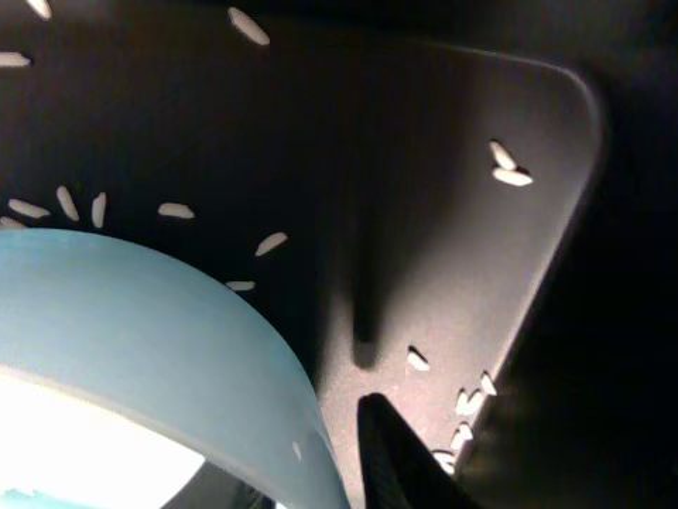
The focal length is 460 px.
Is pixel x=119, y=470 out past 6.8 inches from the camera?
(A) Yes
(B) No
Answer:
B
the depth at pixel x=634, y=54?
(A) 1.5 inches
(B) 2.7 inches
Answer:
B
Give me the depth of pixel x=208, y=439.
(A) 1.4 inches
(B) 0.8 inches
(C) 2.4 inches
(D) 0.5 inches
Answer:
C
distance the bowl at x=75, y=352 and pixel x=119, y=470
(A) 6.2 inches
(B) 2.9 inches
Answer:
B
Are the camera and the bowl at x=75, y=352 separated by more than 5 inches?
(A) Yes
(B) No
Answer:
B
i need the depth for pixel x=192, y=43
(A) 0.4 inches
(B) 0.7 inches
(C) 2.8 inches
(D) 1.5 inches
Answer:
C
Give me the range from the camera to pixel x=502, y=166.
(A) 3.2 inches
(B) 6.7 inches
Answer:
A
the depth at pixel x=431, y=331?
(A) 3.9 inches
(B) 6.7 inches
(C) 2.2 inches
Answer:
A
